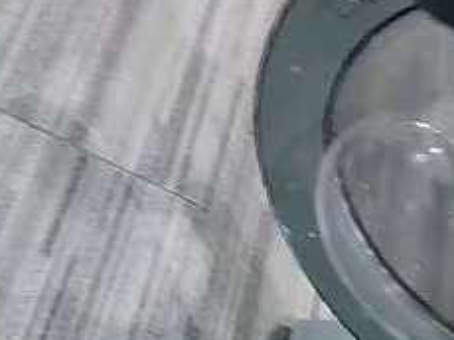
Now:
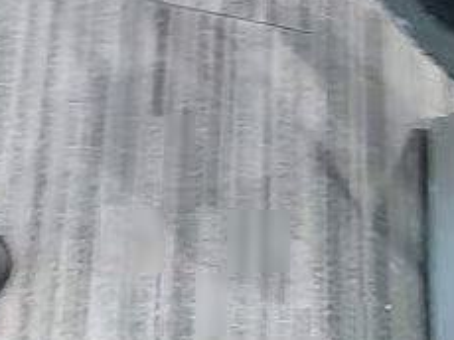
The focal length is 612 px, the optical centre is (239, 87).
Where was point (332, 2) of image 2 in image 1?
[237, 189]
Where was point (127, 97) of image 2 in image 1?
[21, 231]
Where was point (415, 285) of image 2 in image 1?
out of view
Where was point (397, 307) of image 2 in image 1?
out of view
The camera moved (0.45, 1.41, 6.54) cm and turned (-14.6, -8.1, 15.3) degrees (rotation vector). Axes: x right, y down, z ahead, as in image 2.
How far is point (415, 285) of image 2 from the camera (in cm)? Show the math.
In image 1: out of view, so can't triangulate
Estimated depth ≈ 68.7 cm
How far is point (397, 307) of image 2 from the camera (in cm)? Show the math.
In image 1: out of view, so can't triangulate
Estimated depth ≈ 67.2 cm
